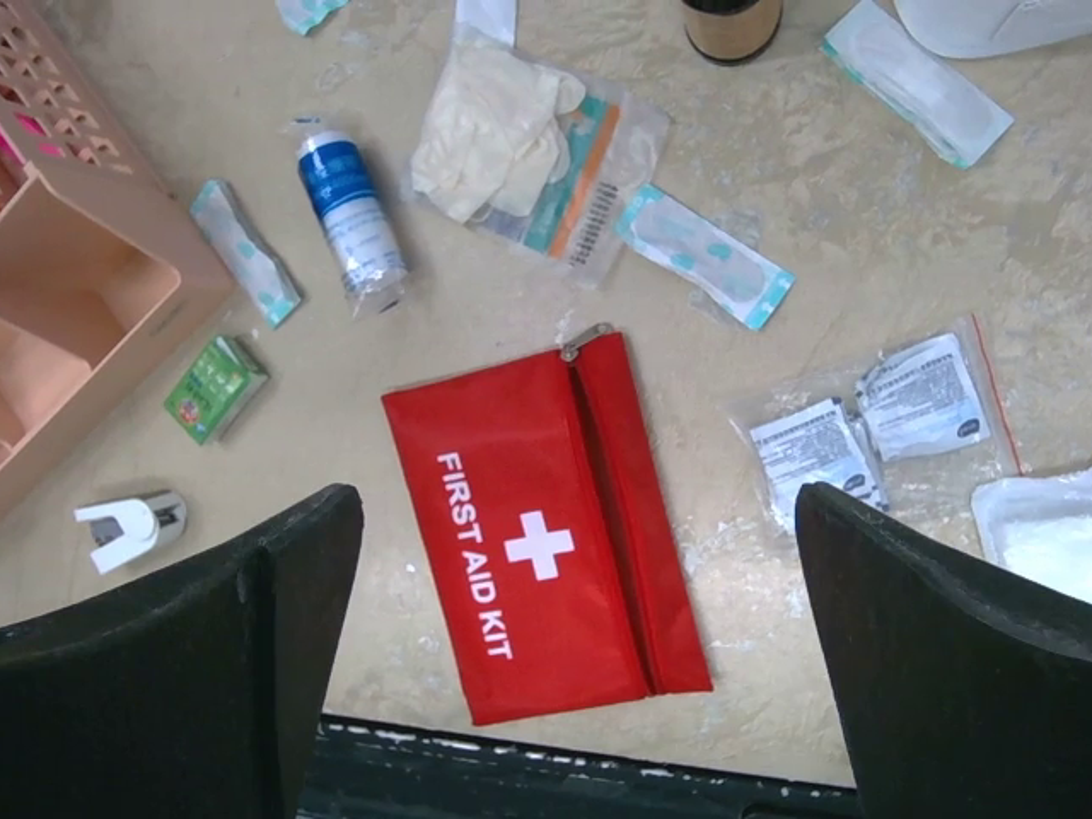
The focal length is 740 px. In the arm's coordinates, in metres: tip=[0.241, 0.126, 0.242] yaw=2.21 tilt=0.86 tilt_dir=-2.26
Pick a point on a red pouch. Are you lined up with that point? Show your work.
Red pouch: at (524, 447)
Where the gripper would land, going straight down: (708, 419)
Offset right in the image ≈ -0.091 m
Offset up in the image ≈ -0.015 m
Image right, in the arm's axes = (cos(yaw), sin(yaw)) = (cos(2.21), sin(2.21)) = (-0.597, 0.803)
Image up, in the arm's axes = (-sin(yaw), cos(yaw)) = (-0.803, -0.597)
Move = offset right * image right + offset up * image up = -0.091 * (-0.597, 0.803) + (-0.015) * (-0.803, -0.597) = (0.066, -0.064) m
Target = tip + move = (0.241, 0.126) + (0.066, -0.064) = (0.307, 0.062) m
Distance to move = sqrt(0.066^2 + (-0.064)^2) = 0.092 m
Lined up (within 0.02 m)? 0.092 >= 0.02, so no
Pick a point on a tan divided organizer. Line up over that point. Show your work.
Tan divided organizer: at (72, 256)
Where the gripper would land, going straight down: (708, 419)
Offset right in the image ≈ -0.350 m
Offset up in the image ≈ 0.088 m
Image right, in the arm's axes = (cos(yaw), sin(yaw)) = (cos(2.21), sin(2.21)) = (-0.597, 0.803)
Image up, in the arm's axes = (-sin(yaw), cos(yaw)) = (-0.803, -0.597)
Move = offset right * image right + offset up * image up = -0.350 * (-0.597, 0.803) + 0.088 * (-0.803, -0.597) = (0.138, -0.334) m
Target = tip + move = (0.241, 0.126) + (0.138, -0.334) = (0.379, -0.208) m
Distance to move = sqrt(0.138^2 + (-0.334)^2) = 0.361 m
Already lined up (within 0.02 m)? 0.361 >= 0.02, so no
